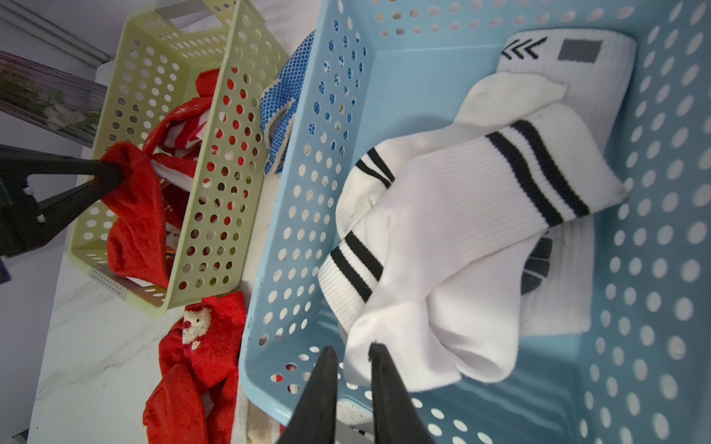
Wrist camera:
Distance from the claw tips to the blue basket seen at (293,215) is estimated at 11.2 centimetres.
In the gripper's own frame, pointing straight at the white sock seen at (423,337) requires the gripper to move down.
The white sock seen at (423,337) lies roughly 6.1 centimetres from the fingertips.
